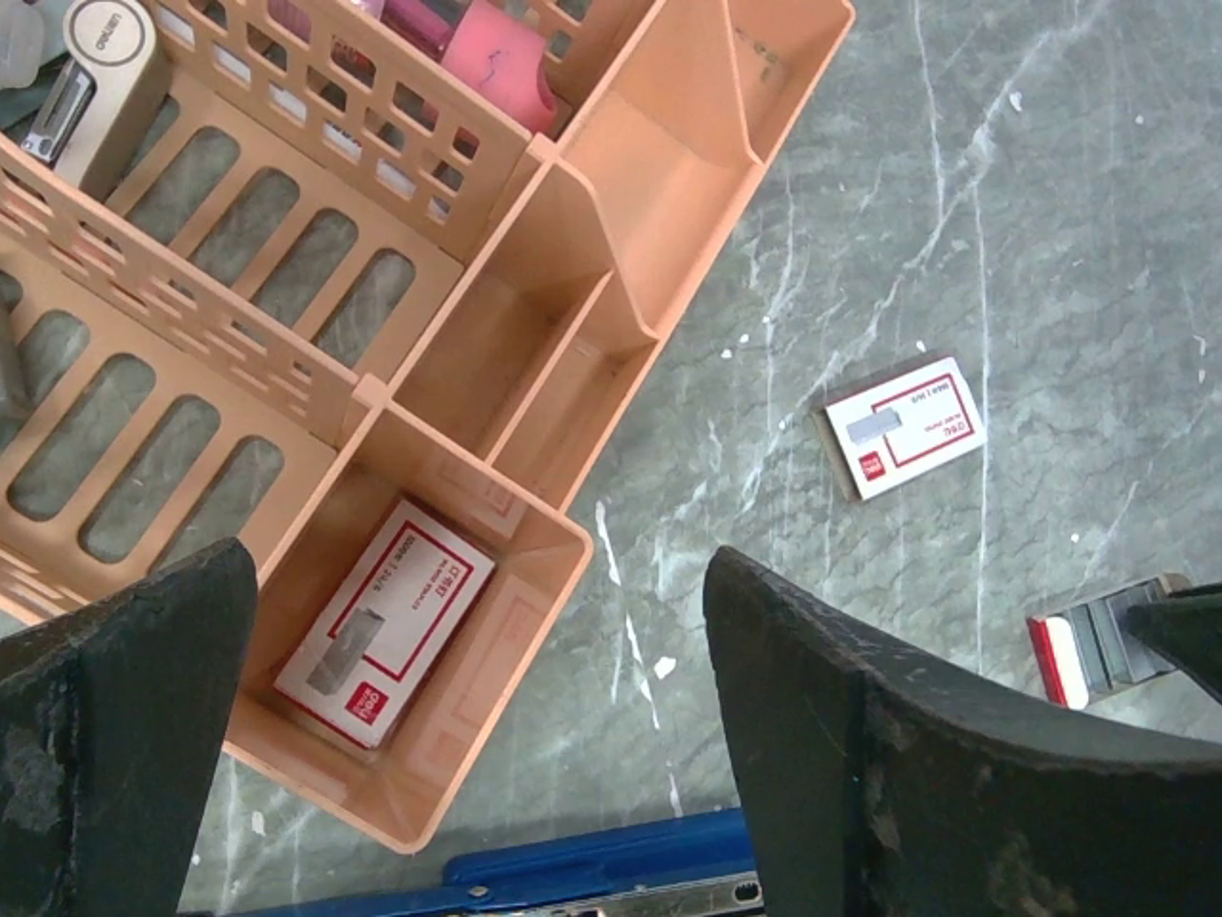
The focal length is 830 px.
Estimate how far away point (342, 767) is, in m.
0.23
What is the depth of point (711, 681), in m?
0.30
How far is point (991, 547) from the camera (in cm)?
34.1
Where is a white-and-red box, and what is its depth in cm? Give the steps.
Location: (352, 677)
Edge pixels: (320, 721), (452, 531)
Size in the image = √((452 - 320)² + (721 - 531)²) = 231 px
Real size ≈ 7.0 cm
Depth = focal length × real size / size in the image = 830 × 7.0 / 231 = 25.2 cm
